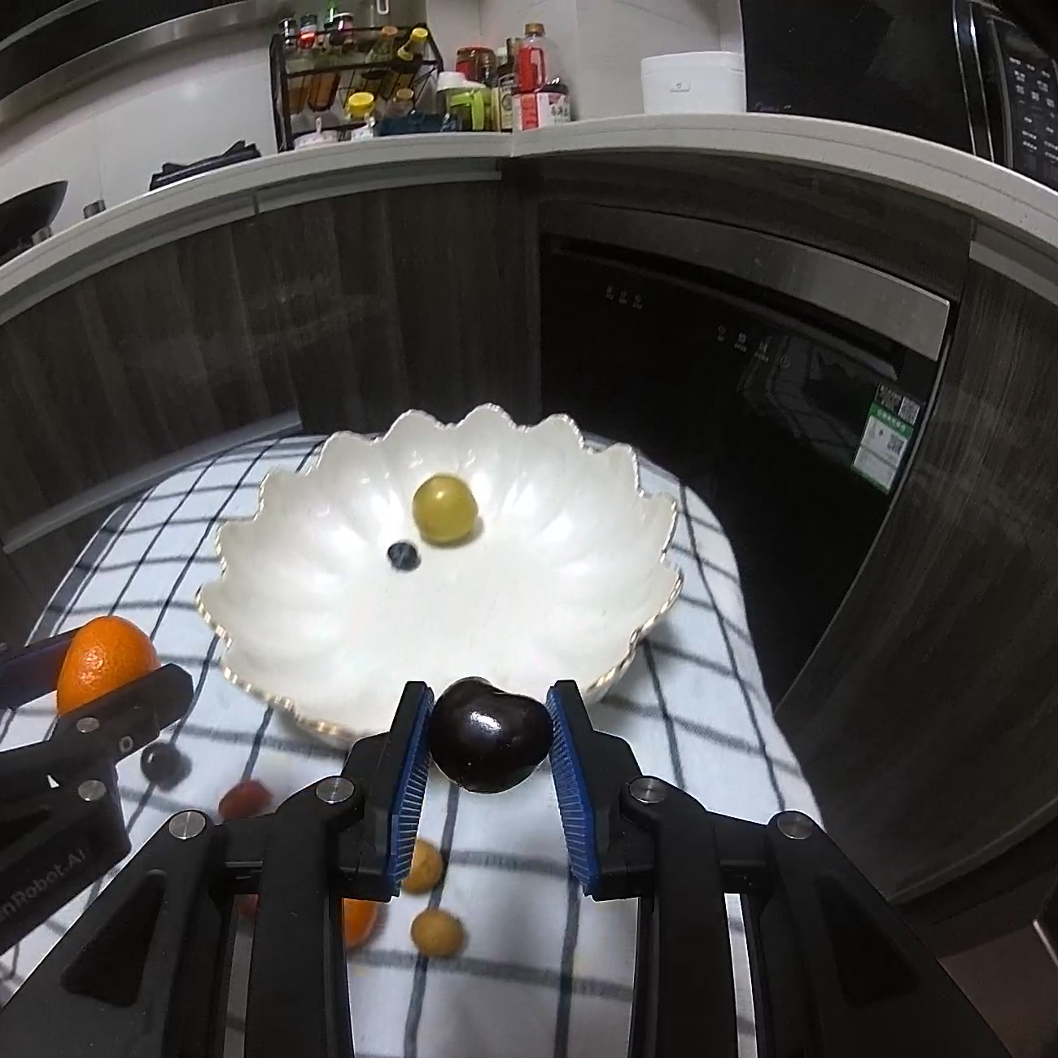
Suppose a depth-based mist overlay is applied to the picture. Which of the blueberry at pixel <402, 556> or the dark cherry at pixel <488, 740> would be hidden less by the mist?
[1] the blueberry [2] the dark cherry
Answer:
2
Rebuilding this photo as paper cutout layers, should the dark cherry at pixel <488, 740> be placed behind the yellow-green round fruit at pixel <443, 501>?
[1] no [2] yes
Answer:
1
